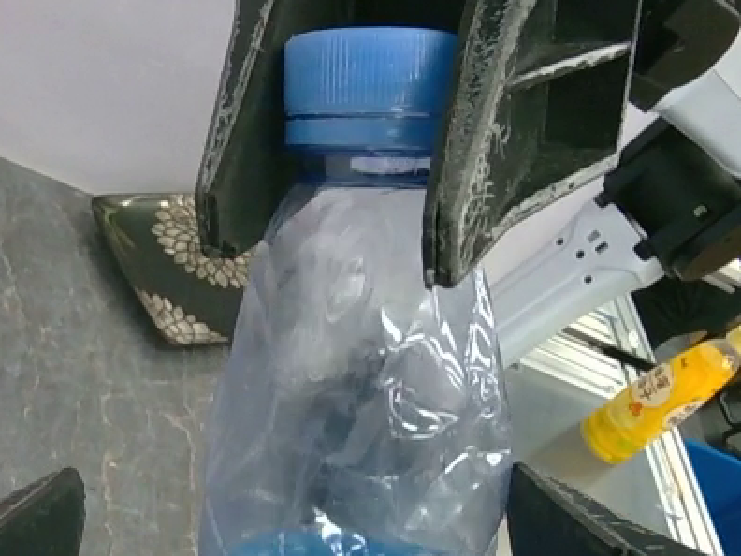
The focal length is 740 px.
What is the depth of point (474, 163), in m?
0.109
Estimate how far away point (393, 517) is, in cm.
12.5
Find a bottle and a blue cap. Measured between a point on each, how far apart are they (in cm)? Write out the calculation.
Bottle: pixel (685, 382), depth ~ 79.2 cm
Blue cap: pixel (365, 88), depth ~ 11.8 cm
Difference across the image ~ 41.3 cm
Depth difference = 79.2 - 11.8 = 67.4 cm
Total distance = sqrt(difference across the image**2 + depth difference**2) = sqrt(41.3**2 + 67.4**2) = 79.0 cm
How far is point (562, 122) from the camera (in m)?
0.162
